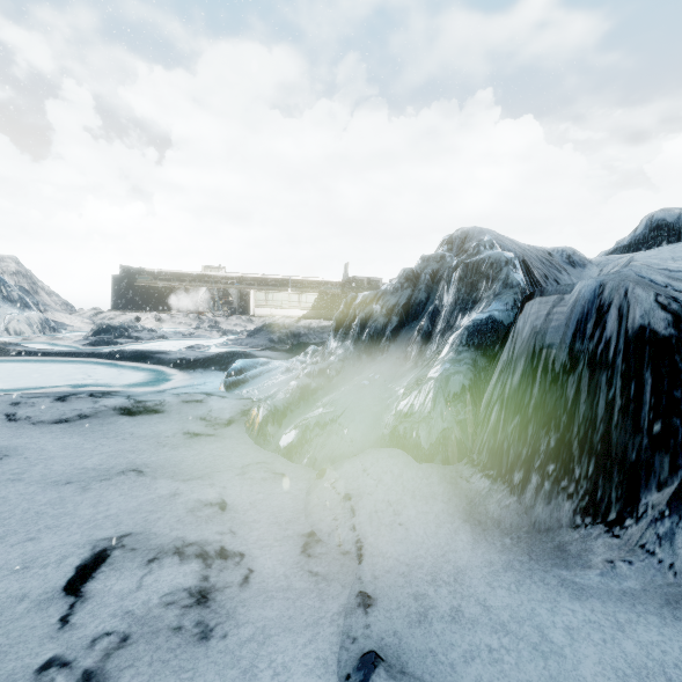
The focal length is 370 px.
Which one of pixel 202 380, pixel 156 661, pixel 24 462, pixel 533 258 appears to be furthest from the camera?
pixel 202 380

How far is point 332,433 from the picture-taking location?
6.53 m

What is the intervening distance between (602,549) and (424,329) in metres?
4.54

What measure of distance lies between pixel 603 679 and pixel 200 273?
4355cm

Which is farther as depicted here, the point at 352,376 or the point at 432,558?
the point at 352,376

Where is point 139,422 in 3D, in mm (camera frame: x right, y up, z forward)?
(-4436, -1783, 8123)

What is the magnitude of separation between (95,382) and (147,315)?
22750 mm

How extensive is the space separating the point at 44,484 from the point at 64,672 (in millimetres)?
3697

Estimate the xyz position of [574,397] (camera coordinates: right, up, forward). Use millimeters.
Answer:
(2470, -597, 3965)

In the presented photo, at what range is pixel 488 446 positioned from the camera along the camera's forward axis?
483cm

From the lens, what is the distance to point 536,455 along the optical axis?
164 inches

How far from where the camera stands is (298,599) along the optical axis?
3501 millimetres

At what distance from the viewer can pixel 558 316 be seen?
4356 mm

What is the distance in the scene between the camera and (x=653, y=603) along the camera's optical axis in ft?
9.06

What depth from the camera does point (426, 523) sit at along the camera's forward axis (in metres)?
4.34

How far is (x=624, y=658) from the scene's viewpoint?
8.06 feet

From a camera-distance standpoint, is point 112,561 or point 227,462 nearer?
point 112,561

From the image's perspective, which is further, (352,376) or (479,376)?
(352,376)

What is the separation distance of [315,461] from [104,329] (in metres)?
22.5

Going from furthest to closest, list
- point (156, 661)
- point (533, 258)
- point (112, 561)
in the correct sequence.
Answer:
1. point (533, 258)
2. point (112, 561)
3. point (156, 661)

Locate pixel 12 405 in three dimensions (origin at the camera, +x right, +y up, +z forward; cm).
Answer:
(-771, -152, 859)

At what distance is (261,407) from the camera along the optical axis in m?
7.63

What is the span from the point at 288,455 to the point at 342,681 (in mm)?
4111
